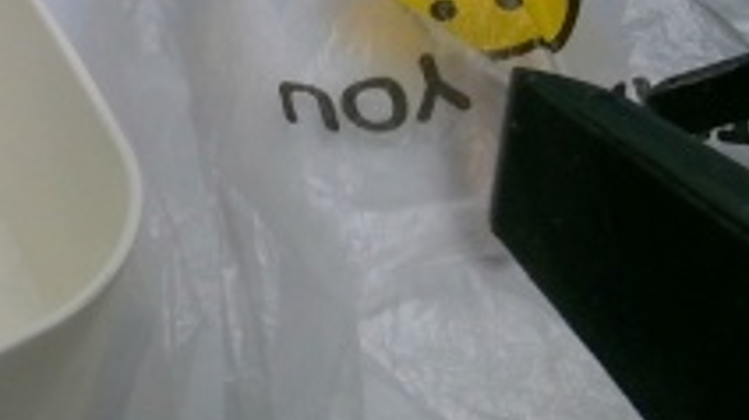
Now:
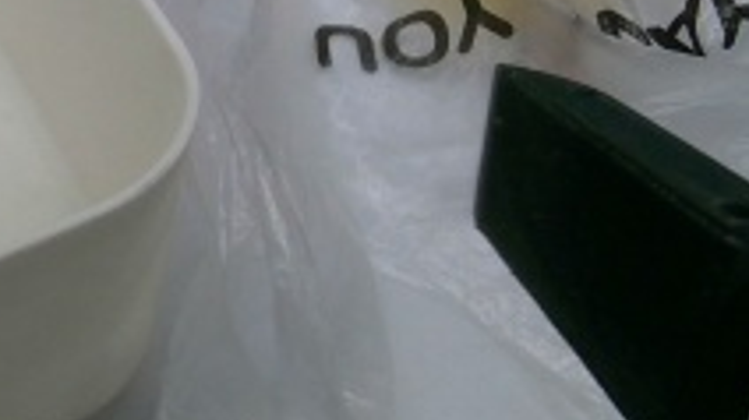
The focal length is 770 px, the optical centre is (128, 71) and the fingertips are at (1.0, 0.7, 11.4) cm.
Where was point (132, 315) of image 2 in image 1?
[73, 406]
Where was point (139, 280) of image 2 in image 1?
[85, 379]
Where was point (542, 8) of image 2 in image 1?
[492, 84]
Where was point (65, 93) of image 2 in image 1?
[10, 159]
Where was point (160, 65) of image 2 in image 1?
[99, 147]
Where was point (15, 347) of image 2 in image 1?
out of view
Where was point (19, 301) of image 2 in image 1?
out of view
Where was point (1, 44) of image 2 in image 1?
out of view
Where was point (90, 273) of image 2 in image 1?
[35, 381]
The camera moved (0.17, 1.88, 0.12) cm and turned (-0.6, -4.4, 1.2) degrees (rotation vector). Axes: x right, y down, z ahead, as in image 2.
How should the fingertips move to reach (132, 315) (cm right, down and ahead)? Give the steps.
Same point in image 1: (73, 406)
Lens distortion: small
With the camera's turn undone = (73, 406) rotated by (0.6, 4.4, -1.2) degrees = (139, 396)
Parallax in y = 396 - 315 = 81 px
Pixels from centre = 396 - 71 = 325 px
Depth = (focal length · move down - pixels from centre · move ahead) / parallax = (770 · 1.88 - 325 · 0.12) / 81 = (1447.6 - 39) / 81 = 1408.6 / 81 = 17.4 cm
Right of the camera = (x - centre x) · depth / focal length = (132 - 128) · 17.4 / 770 = 0.1 cm
Down from the camera = (y - centre y) · depth / focal length = (315 - 71) · 17.4 / 770 = 5.5 cm
From the fingertips = (right, down, depth) - fingertips = (0.1, 5.5, 17.4) - (1.0, 0.7, 11.4) = (-0.9, 4.8, 6.0) cm
Between the fingers? no
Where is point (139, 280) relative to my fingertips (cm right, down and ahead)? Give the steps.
Same point in image 1: (85, 379)
Lens distortion: small
With the camera's turn undone = (85, 379) rotated by (0.6, 4.4, -1.2) degrees = (151, 370)
Parallax in y = 370 - 280 = 90 px
Pixels from centre = 370 - 71 = 299 px
Depth = (focal length · move down - pixels from centre · move ahead) / parallax = (770 · 1.88 - 299 · 0.12) / 90 = (1447.6 - 35.88) / 90 = 1411.72 / 90 = 15.7 cm
Right of the camera = (x - centre x) · depth / focal length = (139 - 128) · 15.7 / 770 = 0.2 cm
Down from the camera = (y - centre y) · depth / focal length = (280 - 71) · 15.7 / 770 = 4.3 cm
From the fingertips = (right, down, depth) - fingertips = (0.2, 4.3, 15.7) - (1.0, 0.7, 11.4) = (-0.8, 3.6, 4.3) cm
Between the fingers? no
